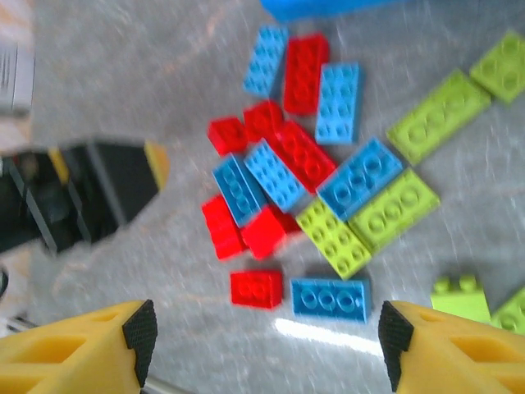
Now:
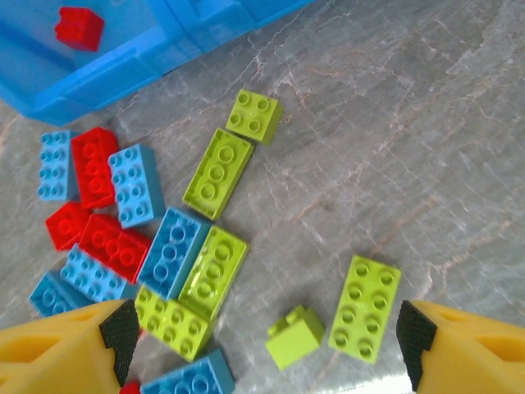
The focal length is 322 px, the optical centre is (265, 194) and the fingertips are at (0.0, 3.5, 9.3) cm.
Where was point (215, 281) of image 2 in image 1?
[388, 221]
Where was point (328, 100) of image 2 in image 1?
out of view
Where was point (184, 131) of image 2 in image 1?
[407, 64]
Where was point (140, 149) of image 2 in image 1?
[358, 69]
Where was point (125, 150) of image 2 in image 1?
[342, 65]
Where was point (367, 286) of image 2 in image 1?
out of view
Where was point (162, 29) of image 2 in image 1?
out of view
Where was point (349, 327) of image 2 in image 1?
[522, 317]
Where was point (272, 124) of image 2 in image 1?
out of view
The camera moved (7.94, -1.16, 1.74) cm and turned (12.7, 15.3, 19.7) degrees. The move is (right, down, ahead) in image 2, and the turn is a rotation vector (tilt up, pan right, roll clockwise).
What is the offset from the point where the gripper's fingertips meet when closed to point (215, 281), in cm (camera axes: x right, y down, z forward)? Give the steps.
Same point in image 1: (388, 221)
Lens distortion: small
Corrected for the turn = (388, 221) rotated by (-12.7, -15.3, -19.7) degrees = (314, 262)
Disparity in x = 314 − 215 = 99 px
Pixels from centre = 314 − 265 = 49 px
Depth = (focal length × move right − pixels from centre × move ahead) / disparity = (322 × 7.94 − 49 × 1.74) / 99 = (2556.68 − 85.26) / 99 = 2471.42 / 99 = 25.0 cm
Right of the camera = (x − centre x) × depth / focal length = (215 − 265) × 25.0 / 322 = -3.9 cm
Down from the camera = (y − centre y) × depth / focal length = (281 − 194) × 25.0 / 322 = 6.8 cm
From the fingertips = (right, down, depth) − fingertips = (-3.9, 6.8, 25.0) − (0.0, 3.5, 9.3) = (-3.9, 3.3, 15.7) cm
Between the fingers? no
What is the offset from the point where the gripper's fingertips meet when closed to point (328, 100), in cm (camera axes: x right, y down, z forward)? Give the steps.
Same point in image 1: out of view, so can't triangulate
Estimated depth ≈ 23.9 cm
Right of the camera = (x − centre x) × depth / focal length = (328 − 265) × 23.9 / 322 = 4.7 cm
Down from the camera = (y − centre y) × depth / focal length = (100 − 194) × 23.9 / 322 = -7.0 cm
From the fingertips = (right, down, depth) − fingertips = (4.7, -7.0, 23.9) − (0.0, 3.5, 9.3) = (4.7, -10.5, 14.6) cm
Between the fingers? no
